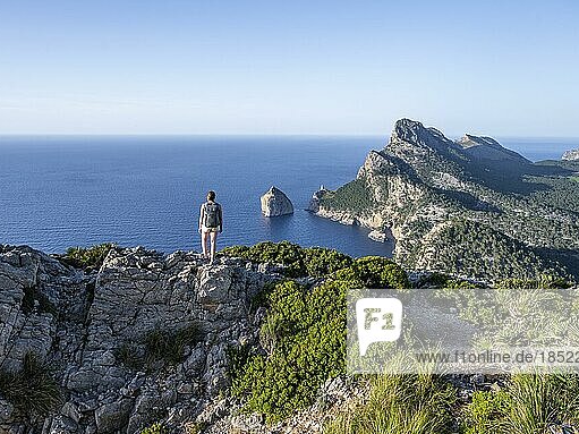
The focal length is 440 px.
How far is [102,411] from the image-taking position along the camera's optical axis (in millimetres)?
9840

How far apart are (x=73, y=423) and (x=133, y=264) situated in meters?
4.11

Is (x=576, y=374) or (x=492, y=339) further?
(x=492, y=339)

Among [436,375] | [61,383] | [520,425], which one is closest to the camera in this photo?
[520,425]

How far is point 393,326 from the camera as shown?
1002 cm

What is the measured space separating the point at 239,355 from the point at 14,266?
20.9 feet

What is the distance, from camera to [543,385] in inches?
306

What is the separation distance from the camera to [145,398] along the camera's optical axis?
10.1m

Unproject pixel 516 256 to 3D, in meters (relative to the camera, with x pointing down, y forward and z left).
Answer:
(6.00, 67.70, -34.08)

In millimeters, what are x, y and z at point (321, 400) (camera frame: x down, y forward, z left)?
(3731, 9019, -640)

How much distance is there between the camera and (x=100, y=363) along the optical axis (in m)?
10.6

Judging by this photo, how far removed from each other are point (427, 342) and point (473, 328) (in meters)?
1.60

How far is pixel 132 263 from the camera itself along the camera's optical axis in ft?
39.9

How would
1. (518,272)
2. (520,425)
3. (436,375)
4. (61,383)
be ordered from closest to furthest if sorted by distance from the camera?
(520,425)
(436,375)
(61,383)
(518,272)

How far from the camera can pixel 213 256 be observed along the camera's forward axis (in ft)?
41.6

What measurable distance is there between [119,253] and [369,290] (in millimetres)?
7281

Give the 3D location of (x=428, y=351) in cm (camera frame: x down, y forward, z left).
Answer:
(280, 928, -289)

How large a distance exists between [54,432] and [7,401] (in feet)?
4.21

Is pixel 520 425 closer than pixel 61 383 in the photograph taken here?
Yes

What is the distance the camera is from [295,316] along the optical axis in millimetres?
11038

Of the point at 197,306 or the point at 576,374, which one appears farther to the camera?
the point at 197,306

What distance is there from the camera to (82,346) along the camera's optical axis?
36.0 ft

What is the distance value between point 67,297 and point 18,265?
1544 millimetres
